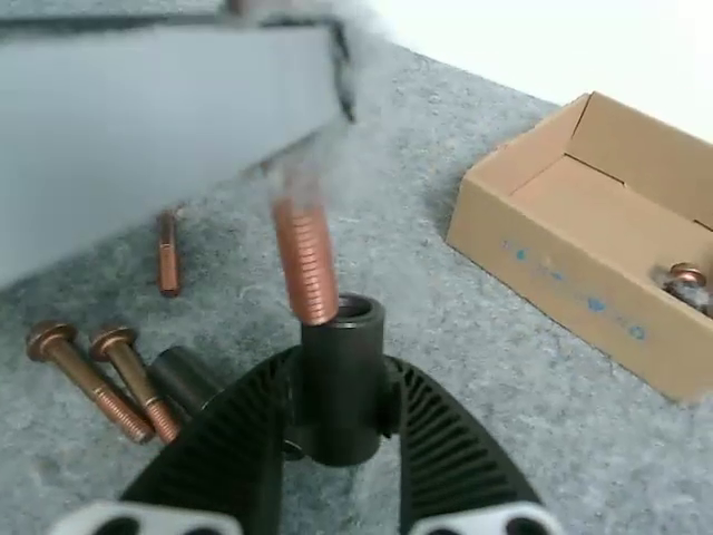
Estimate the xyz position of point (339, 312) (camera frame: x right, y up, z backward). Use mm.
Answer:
(-7, -10, -114)

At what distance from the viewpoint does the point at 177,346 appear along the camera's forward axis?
229 mm

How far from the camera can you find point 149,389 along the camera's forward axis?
216 mm

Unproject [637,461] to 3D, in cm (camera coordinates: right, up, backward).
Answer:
(11.7, -8.5, -22.0)

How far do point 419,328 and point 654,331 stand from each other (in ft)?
0.357

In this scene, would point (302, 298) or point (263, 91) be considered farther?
point (302, 298)

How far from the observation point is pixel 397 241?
0.988 feet

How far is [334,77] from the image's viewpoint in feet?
0.253

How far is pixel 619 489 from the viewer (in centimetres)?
21.1

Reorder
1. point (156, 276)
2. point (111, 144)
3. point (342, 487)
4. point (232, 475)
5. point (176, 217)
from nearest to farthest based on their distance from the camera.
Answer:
1. point (111, 144)
2. point (232, 475)
3. point (342, 487)
4. point (156, 276)
5. point (176, 217)

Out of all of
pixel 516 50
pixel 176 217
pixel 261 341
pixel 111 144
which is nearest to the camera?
pixel 111 144

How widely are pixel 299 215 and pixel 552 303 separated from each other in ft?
0.677

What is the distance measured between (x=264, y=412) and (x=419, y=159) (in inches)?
11.35

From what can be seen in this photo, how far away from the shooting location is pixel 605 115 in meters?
0.346

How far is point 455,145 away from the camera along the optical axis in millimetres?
379

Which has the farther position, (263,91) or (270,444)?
(270,444)

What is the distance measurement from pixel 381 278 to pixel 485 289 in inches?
2.30

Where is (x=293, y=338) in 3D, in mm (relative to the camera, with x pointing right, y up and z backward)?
(-38, -35, -247)

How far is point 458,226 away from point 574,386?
0.104 meters

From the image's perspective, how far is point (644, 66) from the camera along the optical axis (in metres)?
0.393

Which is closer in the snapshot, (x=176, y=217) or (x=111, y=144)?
(x=111, y=144)

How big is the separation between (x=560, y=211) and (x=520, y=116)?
0.120m

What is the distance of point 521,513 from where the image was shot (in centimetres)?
7.5
